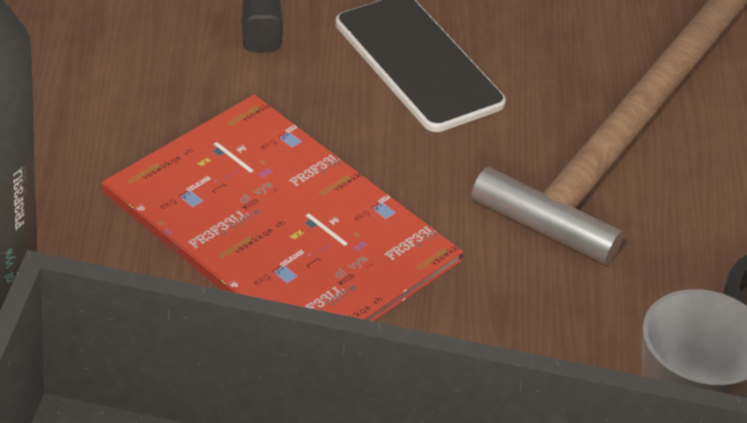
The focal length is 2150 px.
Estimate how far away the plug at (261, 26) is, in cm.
161.2
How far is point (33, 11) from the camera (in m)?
1.676
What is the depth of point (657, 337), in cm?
141.7
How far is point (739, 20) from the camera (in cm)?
174.7
